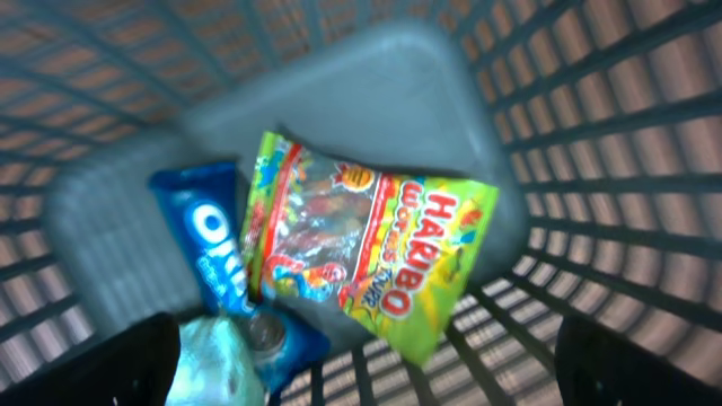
sideways alignment to the blue packet located at (194, 191): left 12 cm
forward gap from the gripper tips along the approach axis to the Haribo bag located at (362, 237): 17 cm
end effector to the blue packet located at (194, 191) axial: 17 cm
